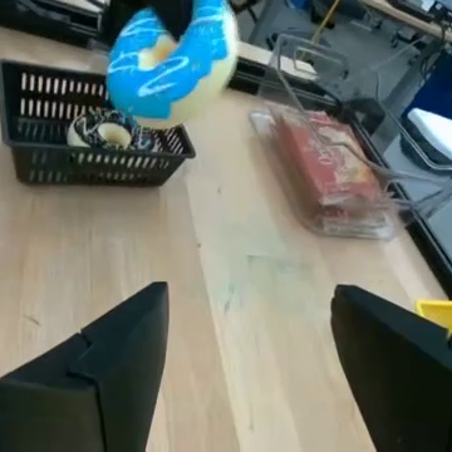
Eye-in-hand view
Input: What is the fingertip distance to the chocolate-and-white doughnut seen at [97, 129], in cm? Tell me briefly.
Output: About 29.7 centimeters from the chocolate-and-white doughnut seen at [97, 129].
